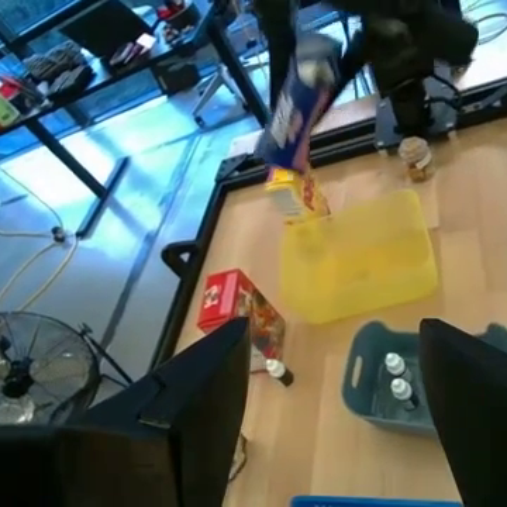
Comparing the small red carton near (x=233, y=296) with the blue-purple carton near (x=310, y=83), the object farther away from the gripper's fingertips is the small red carton.
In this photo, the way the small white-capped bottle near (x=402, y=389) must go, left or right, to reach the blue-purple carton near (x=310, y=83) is left.
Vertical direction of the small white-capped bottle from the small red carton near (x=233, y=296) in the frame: down
